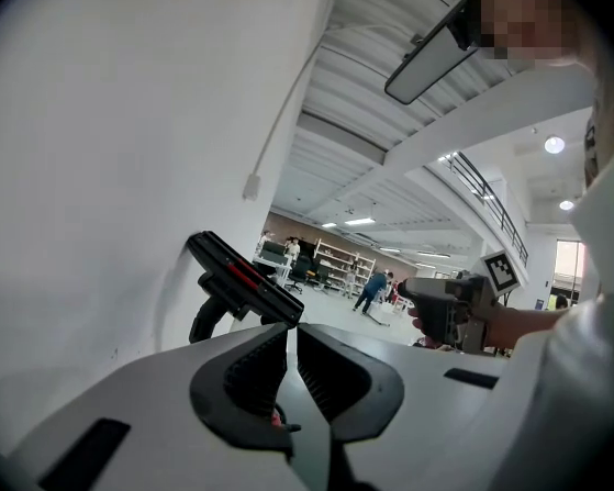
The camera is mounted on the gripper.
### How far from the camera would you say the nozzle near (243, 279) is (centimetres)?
The camera is 27.8cm from the nozzle near (243, 279).

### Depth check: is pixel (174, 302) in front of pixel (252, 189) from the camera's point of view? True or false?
true

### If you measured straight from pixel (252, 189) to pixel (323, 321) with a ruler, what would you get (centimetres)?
Best guess: 362.0cm.

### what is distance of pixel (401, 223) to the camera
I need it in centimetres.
Depth: 412.8cm.

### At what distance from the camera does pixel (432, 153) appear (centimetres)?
I'd estimate 122.5cm.

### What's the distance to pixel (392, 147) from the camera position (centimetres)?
Approximately 171.3cm.

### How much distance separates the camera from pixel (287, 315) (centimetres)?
27.4cm from the camera.

